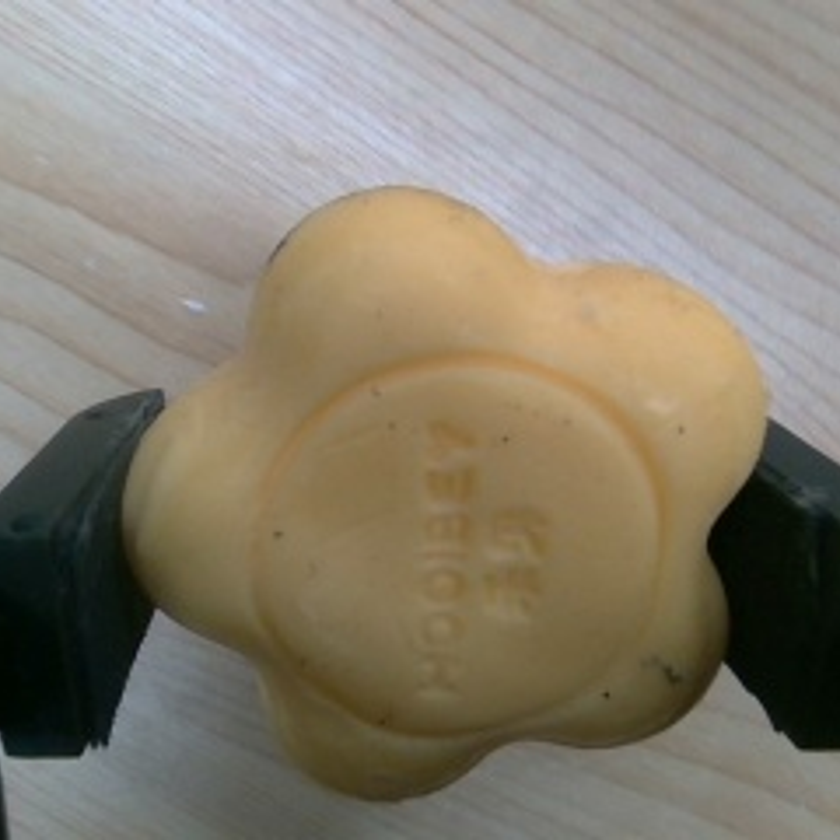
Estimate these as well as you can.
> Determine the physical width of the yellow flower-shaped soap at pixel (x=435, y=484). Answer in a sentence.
Edge to edge, the yellow flower-shaped soap at pixel (x=435, y=484) spans 0.060 m.
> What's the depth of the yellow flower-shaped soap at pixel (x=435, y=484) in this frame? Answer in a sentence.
The distance between the camera and the yellow flower-shaped soap at pixel (x=435, y=484) comes out to 0.064 m.
